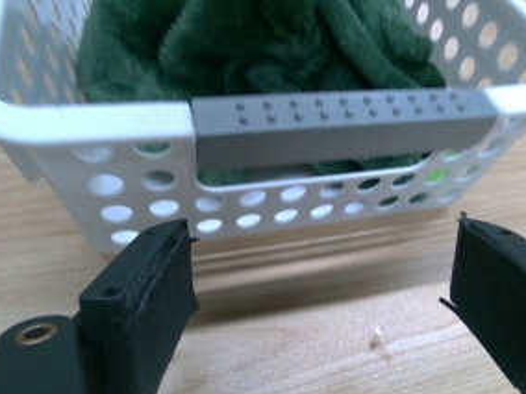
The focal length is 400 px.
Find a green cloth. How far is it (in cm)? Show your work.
Pixel: (260, 47)
Edges: (80, 50), (430, 50)
Apparent span = 430 - 80 = 350 px
Actual span ~ 13.7 cm
Distance = focal length * actual span / apparent span = 400 * 13.7 / 350 = 15.7 cm
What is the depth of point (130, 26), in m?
0.15
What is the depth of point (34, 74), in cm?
11.6
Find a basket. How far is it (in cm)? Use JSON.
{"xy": [47, 119], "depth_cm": 8.2}
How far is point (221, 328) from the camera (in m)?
0.14
